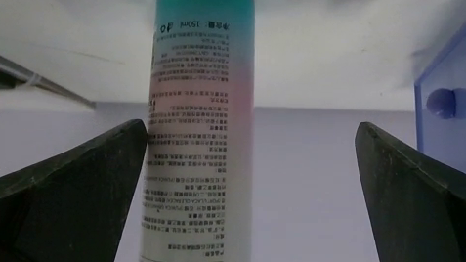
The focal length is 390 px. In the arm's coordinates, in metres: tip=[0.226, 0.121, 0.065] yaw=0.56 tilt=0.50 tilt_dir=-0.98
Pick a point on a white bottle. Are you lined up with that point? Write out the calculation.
White bottle: pixel (194, 250)
Where the gripper would land: (248, 128)
Offset right in the picture ~ -0.018 m
Offset up in the picture ~ 0.010 m, after correcting for the viewing angle (in raw pixels, the point is below the landing spot)
Picture right, in the arm's axes = (cos(yaw), sin(yaw)) = (cos(0.56), sin(0.56)) = (0.847, 0.531)
Picture up, in the arm's axes = (-sin(yaw), cos(yaw)) = (-0.531, 0.847)
Move = offset right * picture right + offset up * picture up = -0.018 * (0.847, 0.531) + 0.010 * (-0.531, 0.847) = (-0.021, -0.001) m
Goal = tip + move = (0.226, 0.121) + (-0.021, -0.001) = (0.205, 0.120) m
Length of the move = sqrt((-0.021)**2 + (-0.001)**2) = 0.021 m
Lined up (within 0.02 m)? 0.021 >= 0.02, so no
